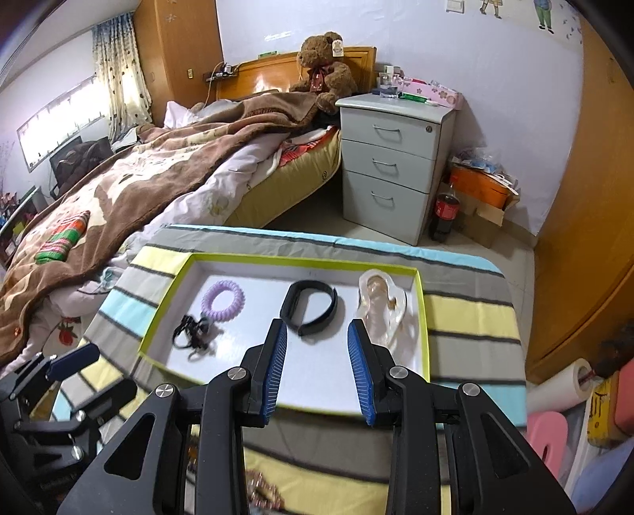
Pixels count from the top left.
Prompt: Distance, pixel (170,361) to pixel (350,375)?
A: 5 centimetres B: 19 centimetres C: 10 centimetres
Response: B

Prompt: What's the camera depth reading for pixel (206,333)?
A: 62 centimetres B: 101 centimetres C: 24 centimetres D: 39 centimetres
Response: C

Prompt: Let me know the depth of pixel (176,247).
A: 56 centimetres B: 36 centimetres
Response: B

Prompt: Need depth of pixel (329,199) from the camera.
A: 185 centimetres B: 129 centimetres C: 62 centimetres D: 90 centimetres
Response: B

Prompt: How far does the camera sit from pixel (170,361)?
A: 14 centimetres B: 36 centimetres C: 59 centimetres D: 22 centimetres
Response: D

